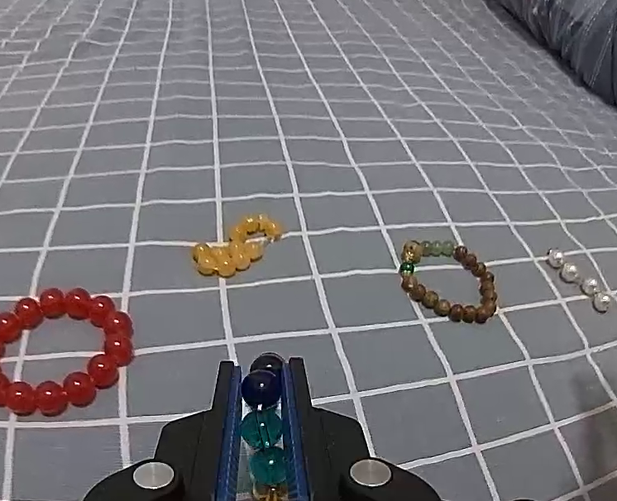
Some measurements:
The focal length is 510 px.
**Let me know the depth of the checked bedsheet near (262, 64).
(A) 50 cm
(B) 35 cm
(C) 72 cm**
(A)

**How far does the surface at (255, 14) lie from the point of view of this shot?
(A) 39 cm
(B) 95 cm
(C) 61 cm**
(C)

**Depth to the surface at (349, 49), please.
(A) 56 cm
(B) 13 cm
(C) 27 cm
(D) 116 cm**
(A)

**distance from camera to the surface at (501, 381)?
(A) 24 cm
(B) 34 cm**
(A)

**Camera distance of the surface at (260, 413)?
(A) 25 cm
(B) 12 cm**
(B)

